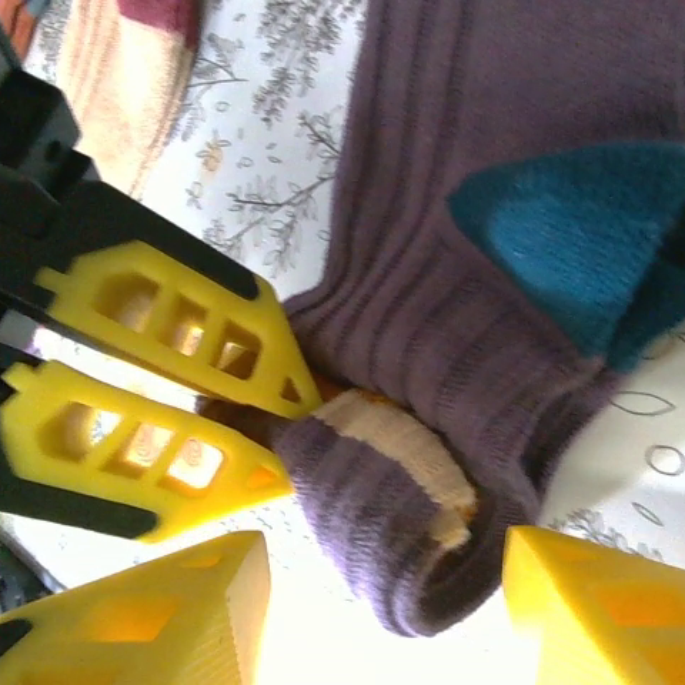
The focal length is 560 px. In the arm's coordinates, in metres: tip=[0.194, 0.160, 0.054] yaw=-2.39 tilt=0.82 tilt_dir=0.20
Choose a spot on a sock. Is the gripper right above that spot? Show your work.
Sock: at (126, 60)
Where the gripper would land: (386, 554)
Offset right in the image ≈ -0.140 m
Offset up in the image ≈ 0.134 m
Image right, in the arm's axes = (cos(yaw), sin(yaw)) = (cos(-2.39), sin(-2.39)) = (-0.731, -0.683)
Image up, in the arm's axes = (-sin(yaw), cos(yaw)) = (0.683, -0.731)
Move = offset right · image right + offset up · image up = -0.140 · (-0.731, -0.683) + 0.134 · (0.683, -0.731) = (0.194, -0.002) m
Goal = tip + move = (0.194, 0.160) + (0.194, -0.002) = (0.388, 0.158) m
Length of the move = √(0.194² + (-0.002)²) = 0.194 m
Lined up (within 0.02 m)? 0.194 ≥ 0.02, so no
